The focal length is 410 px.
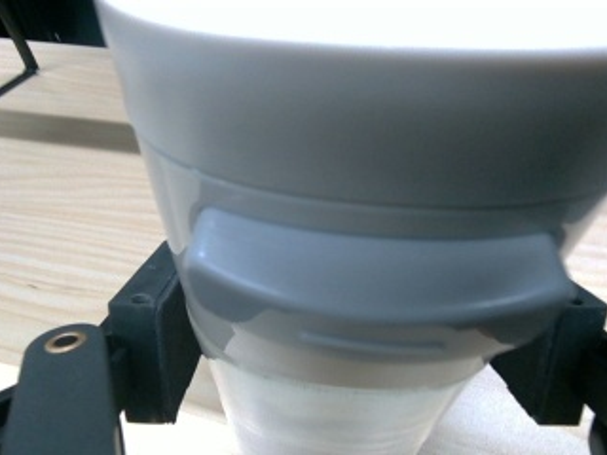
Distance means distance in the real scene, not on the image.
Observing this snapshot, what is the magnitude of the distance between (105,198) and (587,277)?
0.988ft

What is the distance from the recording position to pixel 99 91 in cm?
38.8

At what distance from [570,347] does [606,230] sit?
0.23m

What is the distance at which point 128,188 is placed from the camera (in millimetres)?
286

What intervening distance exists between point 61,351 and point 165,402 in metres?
0.02

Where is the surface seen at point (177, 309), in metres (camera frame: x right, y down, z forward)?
(-0.024, 0.016, 0.078)

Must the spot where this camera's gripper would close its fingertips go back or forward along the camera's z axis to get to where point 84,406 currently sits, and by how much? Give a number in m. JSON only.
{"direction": "back", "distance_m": 0.060}

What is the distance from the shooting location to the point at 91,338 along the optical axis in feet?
0.21

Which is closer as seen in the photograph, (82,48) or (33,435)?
(33,435)

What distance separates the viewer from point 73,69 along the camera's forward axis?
1.394ft

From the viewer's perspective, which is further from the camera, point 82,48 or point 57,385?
point 82,48

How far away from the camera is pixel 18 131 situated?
34.2cm

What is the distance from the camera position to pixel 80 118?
35.4cm

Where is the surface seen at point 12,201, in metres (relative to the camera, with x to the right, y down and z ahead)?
(-0.199, -0.018, 0.278)

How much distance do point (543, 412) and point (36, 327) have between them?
224mm

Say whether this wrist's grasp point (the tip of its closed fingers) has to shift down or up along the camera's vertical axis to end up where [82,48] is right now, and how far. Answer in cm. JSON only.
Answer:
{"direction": "up", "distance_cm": 21.0}

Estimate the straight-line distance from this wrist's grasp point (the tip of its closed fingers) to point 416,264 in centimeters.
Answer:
6.1

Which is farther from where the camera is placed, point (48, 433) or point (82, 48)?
point (82, 48)

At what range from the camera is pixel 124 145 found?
0.33m

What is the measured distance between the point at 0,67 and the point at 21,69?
0.03 meters

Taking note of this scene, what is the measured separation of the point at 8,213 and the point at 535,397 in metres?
0.31

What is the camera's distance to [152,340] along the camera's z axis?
71mm

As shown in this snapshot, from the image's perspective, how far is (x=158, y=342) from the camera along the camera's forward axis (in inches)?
2.80

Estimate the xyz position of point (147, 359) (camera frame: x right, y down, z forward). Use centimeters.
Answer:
(-2.7, 2.3, 7.2)

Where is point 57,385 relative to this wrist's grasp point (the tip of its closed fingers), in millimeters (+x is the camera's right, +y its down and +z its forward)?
(-41, 15, -57)
